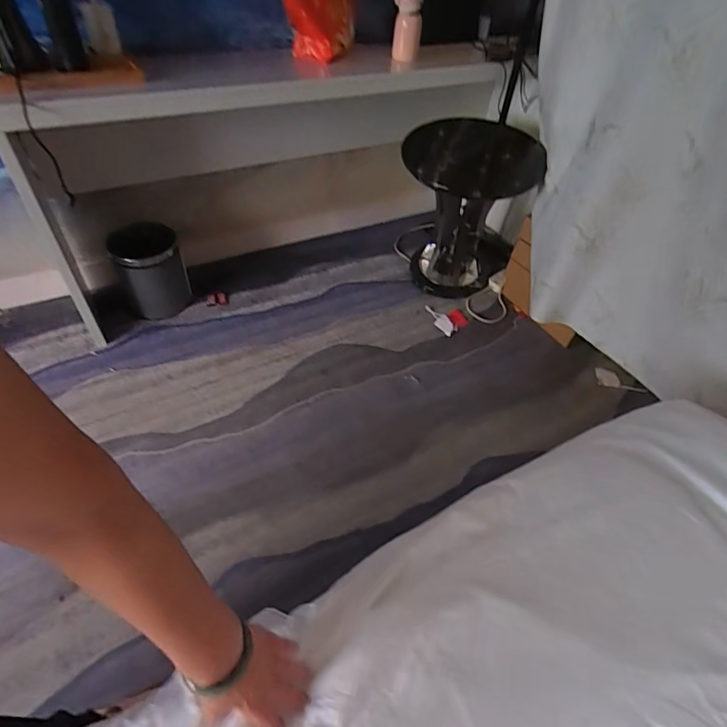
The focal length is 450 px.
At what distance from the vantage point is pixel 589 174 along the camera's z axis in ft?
3.98

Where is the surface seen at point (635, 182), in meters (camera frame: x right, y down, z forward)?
(0.683, -0.455, 1.127)

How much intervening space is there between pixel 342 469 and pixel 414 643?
0.71 meters

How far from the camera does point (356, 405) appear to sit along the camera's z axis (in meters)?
1.42

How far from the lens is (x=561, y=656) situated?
0.57 metres

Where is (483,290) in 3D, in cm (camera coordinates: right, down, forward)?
(47.7, -29.0, 178.7)

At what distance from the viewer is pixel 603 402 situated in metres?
1.49

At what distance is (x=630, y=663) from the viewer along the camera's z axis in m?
0.57

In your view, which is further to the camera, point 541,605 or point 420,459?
point 420,459

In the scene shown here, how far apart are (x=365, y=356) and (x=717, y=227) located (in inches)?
39.34

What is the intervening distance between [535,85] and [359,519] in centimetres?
166.5

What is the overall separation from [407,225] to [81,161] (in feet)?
4.22

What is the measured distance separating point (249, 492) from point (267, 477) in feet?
0.21

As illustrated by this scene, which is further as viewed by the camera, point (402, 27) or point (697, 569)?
point (402, 27)

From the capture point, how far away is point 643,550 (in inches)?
26.30

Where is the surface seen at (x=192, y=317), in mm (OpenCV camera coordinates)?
(-631, -169, 1652)

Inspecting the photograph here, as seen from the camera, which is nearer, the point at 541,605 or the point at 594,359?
the point at 541,605

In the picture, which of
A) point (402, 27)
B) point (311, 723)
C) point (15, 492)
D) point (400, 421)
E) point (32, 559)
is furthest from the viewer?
point (402, 27)

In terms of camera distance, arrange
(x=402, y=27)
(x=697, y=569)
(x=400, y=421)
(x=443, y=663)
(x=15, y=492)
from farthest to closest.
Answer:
(x=402, y=27) → (x=400, y=421) → (x=697, y=569) → (x=443, y=663) → (x=15, y=492)

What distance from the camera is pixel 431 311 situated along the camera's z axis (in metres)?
1.69

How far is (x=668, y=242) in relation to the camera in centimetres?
111.3

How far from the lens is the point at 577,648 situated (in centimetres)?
57.7

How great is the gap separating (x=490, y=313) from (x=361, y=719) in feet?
4.74
